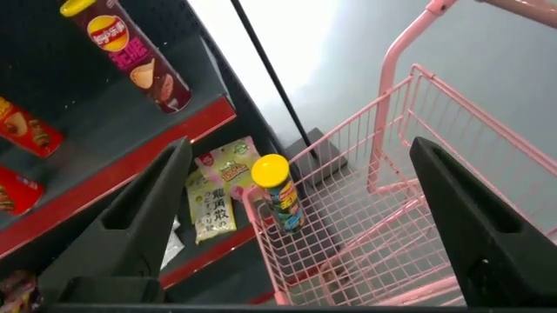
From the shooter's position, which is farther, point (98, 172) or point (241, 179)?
point (241, 179)

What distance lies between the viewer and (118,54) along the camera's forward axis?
0.43 metres

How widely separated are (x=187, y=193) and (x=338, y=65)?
4.364 feet

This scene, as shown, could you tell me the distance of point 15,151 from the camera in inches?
28.29

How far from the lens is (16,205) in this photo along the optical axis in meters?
0.51

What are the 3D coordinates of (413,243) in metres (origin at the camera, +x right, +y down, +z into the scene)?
(0.523, 0.324, 1.103)

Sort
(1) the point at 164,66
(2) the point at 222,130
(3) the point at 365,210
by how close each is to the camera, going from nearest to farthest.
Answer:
(1) the point at 164,66, (2) the point at 222,130, (3) the point at 365,210

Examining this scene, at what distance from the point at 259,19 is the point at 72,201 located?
2.12 meters

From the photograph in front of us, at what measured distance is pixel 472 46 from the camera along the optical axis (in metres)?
1.56

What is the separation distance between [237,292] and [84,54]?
973 mm

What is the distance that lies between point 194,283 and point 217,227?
557 mm

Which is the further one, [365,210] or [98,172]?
[365,210]

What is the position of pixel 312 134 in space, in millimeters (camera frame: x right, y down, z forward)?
(193, -137, 1616)

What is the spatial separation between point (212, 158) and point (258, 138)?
26.3 centimetres

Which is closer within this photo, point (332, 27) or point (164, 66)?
point (164, 66)

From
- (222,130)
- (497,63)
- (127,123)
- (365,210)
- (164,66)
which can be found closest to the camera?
(164,66)

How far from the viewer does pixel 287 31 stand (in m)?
2.13

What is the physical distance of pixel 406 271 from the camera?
41.12 inches

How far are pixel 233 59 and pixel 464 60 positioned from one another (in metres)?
1.41

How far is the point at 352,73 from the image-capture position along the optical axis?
1775mm

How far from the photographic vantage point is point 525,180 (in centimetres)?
109.1

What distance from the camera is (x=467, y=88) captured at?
4.690 feet

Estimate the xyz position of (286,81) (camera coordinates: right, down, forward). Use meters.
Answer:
(0.060, -0.513, 1.897)
